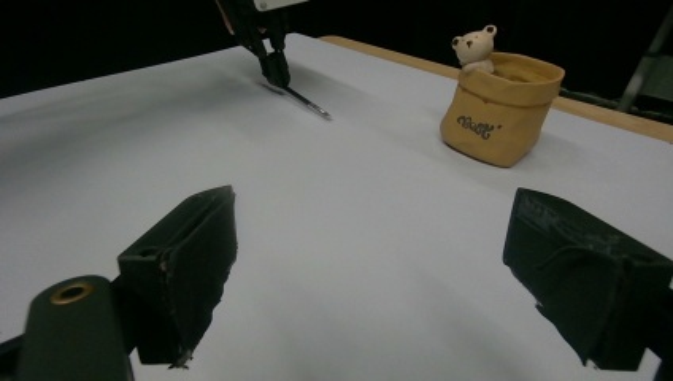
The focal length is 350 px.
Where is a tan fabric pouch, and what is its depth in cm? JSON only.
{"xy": [499, 108], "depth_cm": 27.3}
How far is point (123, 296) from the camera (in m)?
0.065
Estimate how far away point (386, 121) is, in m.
0.374
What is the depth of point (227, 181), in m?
0.293
